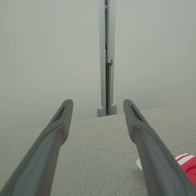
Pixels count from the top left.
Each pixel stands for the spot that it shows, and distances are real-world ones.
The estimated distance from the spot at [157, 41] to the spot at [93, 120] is 586 mm.
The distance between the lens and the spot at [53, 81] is 645 mm.
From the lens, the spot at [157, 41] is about 712 mm away.
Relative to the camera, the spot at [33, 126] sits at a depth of 699 mm.
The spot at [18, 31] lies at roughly 534 mm from the camera.
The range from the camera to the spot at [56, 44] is 590 mm.
